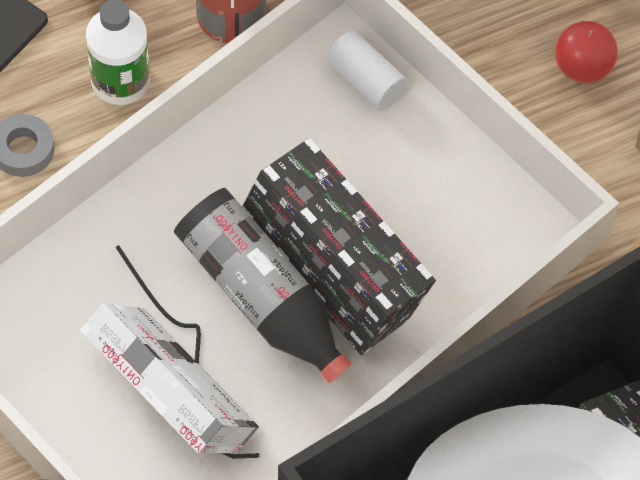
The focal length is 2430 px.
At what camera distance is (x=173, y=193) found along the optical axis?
2.50m

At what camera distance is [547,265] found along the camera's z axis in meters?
2.40

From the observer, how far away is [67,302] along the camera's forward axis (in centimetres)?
244.3

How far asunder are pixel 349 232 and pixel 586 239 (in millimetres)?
259

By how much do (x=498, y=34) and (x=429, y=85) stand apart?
10.1 centimetres

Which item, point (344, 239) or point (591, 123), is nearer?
point (344, 239)

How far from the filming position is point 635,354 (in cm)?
236.1

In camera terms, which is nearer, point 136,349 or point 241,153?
point 136,349

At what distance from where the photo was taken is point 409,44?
2554 mm

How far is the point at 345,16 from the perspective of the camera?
260.9cm

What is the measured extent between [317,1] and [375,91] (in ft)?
0.40

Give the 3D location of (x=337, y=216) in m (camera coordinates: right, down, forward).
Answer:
(0.017, -0.023, 2.342)

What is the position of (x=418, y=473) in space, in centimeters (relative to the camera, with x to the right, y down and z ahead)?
(8.9, 21.1, 219.4)

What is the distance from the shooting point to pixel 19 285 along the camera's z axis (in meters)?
2.45

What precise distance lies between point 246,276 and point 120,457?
0.22 metres

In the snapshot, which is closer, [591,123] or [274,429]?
[274,429]

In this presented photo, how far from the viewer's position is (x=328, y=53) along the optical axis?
2552 millimetres
